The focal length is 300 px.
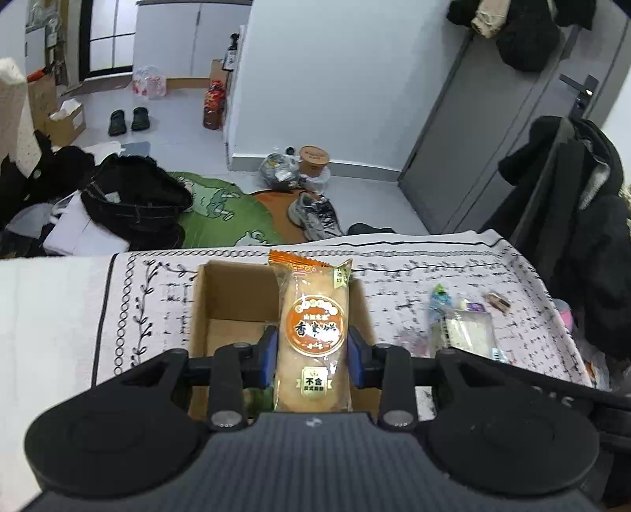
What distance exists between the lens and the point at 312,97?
1099 millimetres

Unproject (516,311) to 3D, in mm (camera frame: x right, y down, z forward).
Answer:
(361, 87, 423)

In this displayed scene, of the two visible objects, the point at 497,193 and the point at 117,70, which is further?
the point at 117,70

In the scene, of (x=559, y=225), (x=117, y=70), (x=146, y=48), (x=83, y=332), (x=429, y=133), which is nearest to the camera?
(x=83, y=332)

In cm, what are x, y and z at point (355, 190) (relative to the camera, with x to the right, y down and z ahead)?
(21.2, -35.3, 139.3)

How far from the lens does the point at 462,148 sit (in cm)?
109.9

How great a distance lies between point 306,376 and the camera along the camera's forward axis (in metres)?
0.123

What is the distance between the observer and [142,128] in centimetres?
130.0

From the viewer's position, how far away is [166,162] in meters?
1.178

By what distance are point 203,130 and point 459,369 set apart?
165.6cm

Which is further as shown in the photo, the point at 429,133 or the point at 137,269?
the point at 429,133

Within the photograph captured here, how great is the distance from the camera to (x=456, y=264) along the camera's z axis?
0.459m

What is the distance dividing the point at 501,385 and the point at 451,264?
1.409ft

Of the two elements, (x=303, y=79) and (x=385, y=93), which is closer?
(x=303, y=79)

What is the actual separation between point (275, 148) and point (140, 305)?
1120 millimetres

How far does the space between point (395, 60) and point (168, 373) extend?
1.350 m

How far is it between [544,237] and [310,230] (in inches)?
29.48

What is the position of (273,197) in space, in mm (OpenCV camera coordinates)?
(-156, -264, 1164)

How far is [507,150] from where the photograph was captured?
0.876 m

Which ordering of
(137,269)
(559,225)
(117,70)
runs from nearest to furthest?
(137,269) → (559,225) → (117,70)

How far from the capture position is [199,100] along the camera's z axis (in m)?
1.652

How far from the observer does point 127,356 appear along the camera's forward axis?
0.835ft

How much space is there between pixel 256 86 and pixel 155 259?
0.984 meters
